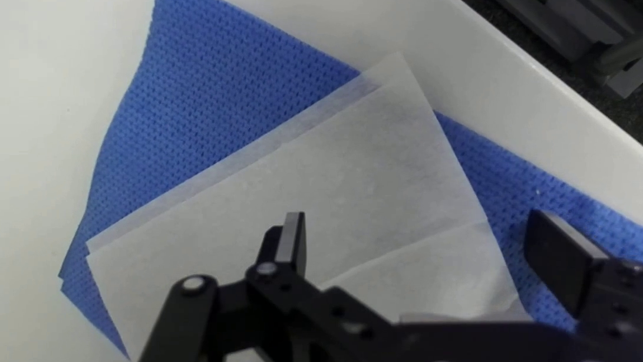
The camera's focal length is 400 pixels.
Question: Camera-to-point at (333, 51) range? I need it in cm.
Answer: About 18 centimeters.

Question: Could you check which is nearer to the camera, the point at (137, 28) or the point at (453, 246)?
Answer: The point at (453, 246) is the nearer one.

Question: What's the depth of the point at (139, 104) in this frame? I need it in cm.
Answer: Estimated at 21 centimeters.

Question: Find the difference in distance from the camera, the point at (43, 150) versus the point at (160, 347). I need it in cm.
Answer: I'd say 16 centimeters.

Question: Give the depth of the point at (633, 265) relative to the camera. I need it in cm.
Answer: About 11 centimeters.

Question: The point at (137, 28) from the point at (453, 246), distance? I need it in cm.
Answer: It's about 19 centimeters.

